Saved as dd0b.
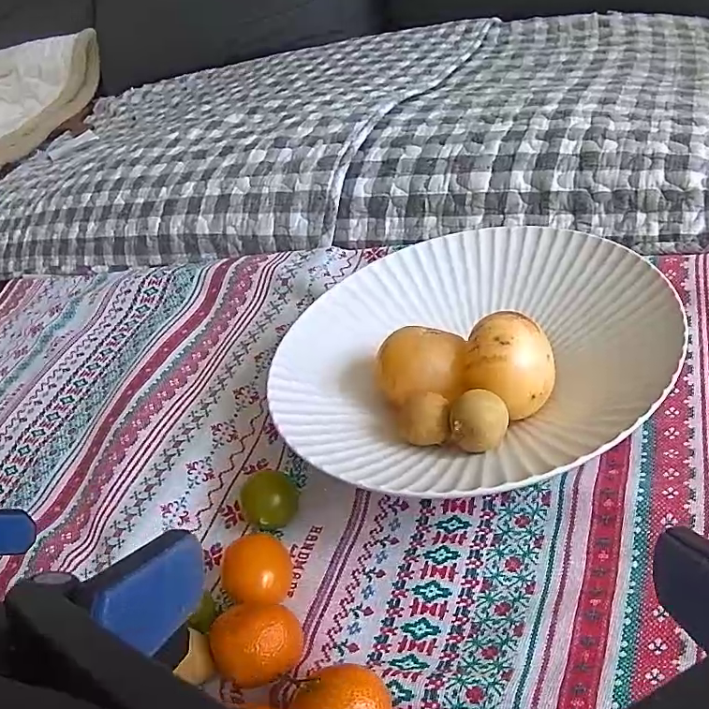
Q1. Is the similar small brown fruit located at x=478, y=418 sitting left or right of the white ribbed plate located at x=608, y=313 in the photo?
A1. Left.

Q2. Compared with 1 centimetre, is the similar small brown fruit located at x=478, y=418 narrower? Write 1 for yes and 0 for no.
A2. 0

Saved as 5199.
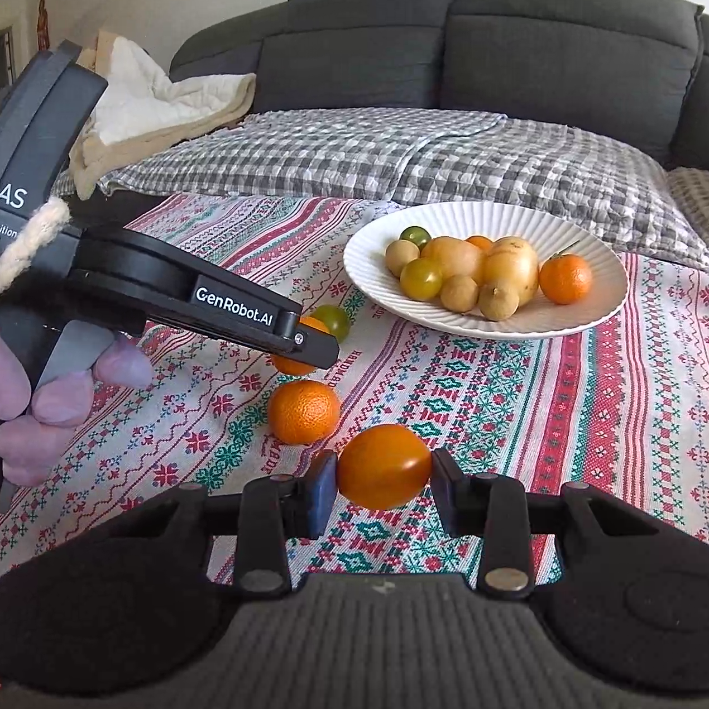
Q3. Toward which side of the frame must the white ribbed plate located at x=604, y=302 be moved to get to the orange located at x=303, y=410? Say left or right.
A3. Left.

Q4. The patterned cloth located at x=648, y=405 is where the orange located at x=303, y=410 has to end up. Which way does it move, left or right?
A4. Right.

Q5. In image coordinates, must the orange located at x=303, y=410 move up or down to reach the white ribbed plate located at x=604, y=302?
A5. Up.

